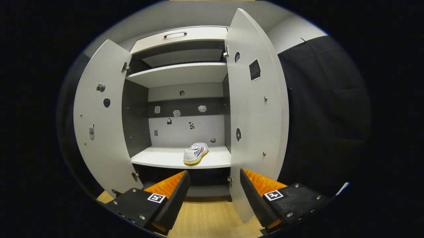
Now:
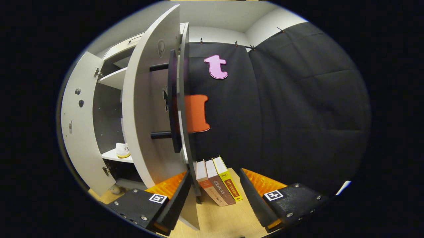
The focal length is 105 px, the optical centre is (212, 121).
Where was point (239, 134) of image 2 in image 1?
hidden
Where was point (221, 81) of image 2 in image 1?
hidden
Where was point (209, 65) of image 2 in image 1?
hidden
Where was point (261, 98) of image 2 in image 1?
hidden
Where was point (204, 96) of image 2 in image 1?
hidden
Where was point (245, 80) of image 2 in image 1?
hidden
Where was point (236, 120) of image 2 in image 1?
hidden
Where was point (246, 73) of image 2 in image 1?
hidden
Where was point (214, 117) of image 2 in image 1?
hidden
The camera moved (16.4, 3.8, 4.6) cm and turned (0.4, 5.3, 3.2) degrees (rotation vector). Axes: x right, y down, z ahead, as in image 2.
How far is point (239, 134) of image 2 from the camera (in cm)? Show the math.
Match in image 1: hidden, so can't triangulate
Depth by eye ≈ 86.2 cm
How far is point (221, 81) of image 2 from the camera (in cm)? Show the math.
Match in image 1: hidden, so can't triangulate
Depth by eye ≈ 83.1 cm
